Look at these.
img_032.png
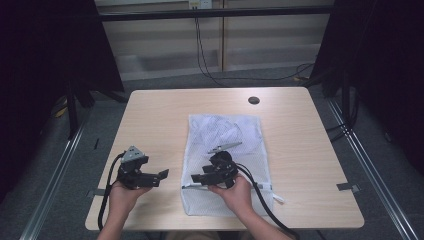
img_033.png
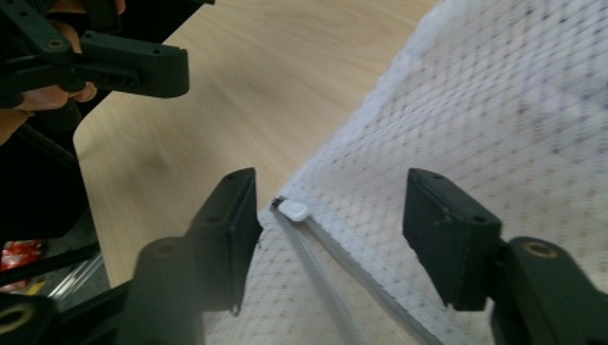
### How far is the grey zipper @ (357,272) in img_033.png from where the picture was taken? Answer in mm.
142 millimeters.

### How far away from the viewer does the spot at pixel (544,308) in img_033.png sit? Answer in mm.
49 millimeters.

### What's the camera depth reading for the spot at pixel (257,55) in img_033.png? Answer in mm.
261 millimeters.

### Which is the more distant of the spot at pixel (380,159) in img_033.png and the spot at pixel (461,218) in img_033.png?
The spot at pixel (380,159) in img_033.png.

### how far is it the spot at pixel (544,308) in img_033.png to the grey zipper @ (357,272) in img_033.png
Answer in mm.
97 millimeters.

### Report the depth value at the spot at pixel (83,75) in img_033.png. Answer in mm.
151 millimeters.

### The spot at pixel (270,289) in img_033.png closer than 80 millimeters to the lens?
No.

